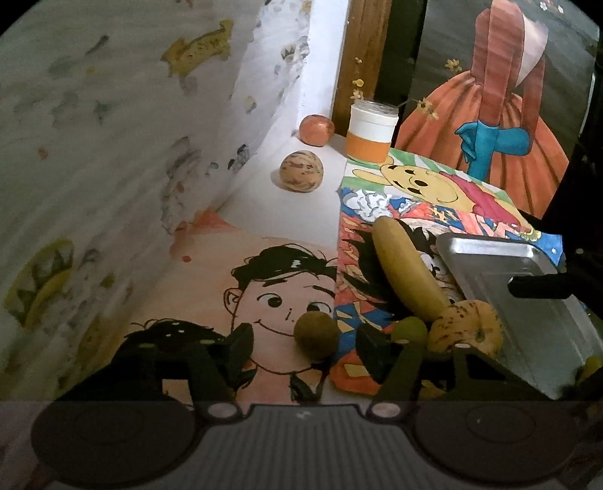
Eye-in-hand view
[request] How much jaw opening does the small brown round fruit require (cm)?
[reply] about 3.2 centimeters
[request] Estimate depth: the small brown round fruit. Answer in cm.
[reply] about 15.7 centimeters
